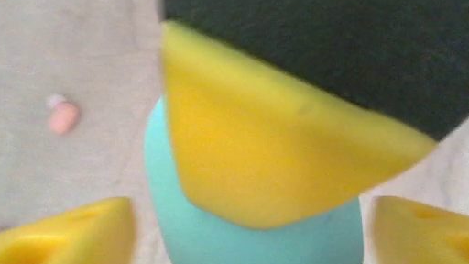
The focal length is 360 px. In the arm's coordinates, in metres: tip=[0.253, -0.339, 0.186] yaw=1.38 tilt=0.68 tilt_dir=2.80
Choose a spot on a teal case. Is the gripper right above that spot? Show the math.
Teal case: at (256, 254)
Spot straight below the gripper: (253, 217)
Offset right in the image ~ -0.002 m
Offset up in the image ~ -0.004 m
Image right, in the arm's axes = (cos(yaw), sin(yaw)) = (cos(1.38), sin(1.38)) = (0.190, 0.982)
Image up, in the arm's axes = (-sin(yaw), cos(yaw)) = (-0.982, 0.190)
Move = offset right * image right + offset up * image up = -0.002 * (0.190, 0.982) + (-0.004) * (-0.982, 0.190) = (0.004, -0.003) m
Goal = tip + move = (0.253, -0.339) + (0.004, -0.003) = (0.257, -0.342) m
Length of the move = sqrt(0.004**2 + (-0.003)**2) = 0.005 m
Lined up (within 0.02 m)? 0.005 < 0.02, so yes
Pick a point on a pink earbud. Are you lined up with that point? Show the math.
Pink earbud: at (61, 116)
Spot straight below the gripper: (253, 217)
Offset right in the image ~ -0.108 m
Offset up in the image ~ 0.043 m
Image right, in the arm's axes = (cos(yaw), sin(yaw)) = (cos(1.38), sin(1.38)) = (0.190, 0.982)
Image up, in the arm's axes = (-sin(yaw), cos(yaw)) = (-0.982, 0.190)
Move = offset right * image right + offset up * image up = -0.108 * (0.190, 0.982) + 0.043 * (-0.982, 0.190) = (-0.063, -0.098) m
Goal = tip + move = (0.253, -0.339) + (-0.063, -0.098) = (0.190, -0.437) m
Length of the move = sqrt((-0.063)**2 + (-0.098)**2) = 0.117 m
Lined up (within 0.02 m)? 0.117 >= 0.02, so no
